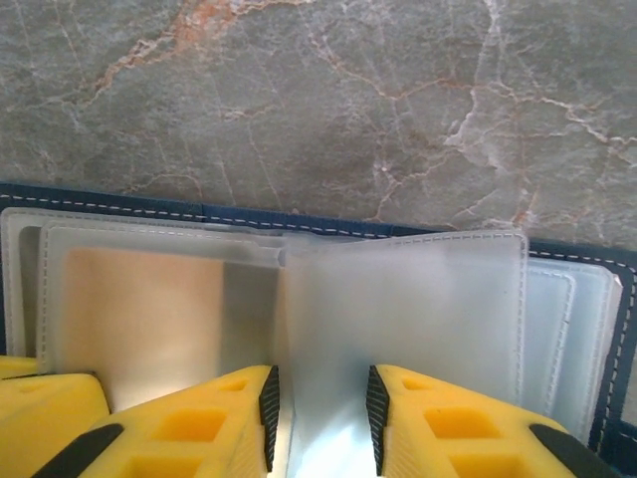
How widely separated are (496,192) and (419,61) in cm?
3.4

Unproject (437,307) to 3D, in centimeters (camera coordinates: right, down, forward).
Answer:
(2.6, 1.6, 8.7)

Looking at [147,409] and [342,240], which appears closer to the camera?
[147,409]

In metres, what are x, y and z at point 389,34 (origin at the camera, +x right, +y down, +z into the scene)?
(0.015, -0.044, 0.084)

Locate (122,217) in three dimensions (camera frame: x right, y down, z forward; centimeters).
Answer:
(-4.8, -0.4, 9.3)

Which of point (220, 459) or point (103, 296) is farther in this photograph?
point (103, 296)

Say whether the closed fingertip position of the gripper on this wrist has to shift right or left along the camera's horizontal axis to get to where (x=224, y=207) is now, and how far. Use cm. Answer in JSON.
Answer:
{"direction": "left", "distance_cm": 2.4}

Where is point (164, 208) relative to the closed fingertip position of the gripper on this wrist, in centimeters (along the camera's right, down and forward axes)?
(-3.9, -4.2, 0.0)

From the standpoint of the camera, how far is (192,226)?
9.2 cm

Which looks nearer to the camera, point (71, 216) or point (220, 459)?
point (220, 459)

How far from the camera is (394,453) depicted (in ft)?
0.22

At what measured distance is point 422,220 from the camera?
0.296 feet

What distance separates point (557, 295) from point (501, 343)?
0.056 ft

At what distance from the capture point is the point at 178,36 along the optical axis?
87mm

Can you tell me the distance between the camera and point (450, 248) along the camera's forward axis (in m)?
0.09

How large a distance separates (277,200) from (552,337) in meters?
0.07

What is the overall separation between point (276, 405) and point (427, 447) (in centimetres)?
4.4

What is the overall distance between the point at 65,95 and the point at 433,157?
0.09 m

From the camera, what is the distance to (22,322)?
9.4cm

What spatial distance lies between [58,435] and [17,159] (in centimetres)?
6.6

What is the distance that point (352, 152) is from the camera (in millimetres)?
89

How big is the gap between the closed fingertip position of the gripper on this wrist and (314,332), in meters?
0.01

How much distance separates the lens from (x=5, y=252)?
9.2cm

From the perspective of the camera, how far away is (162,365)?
0.308ft
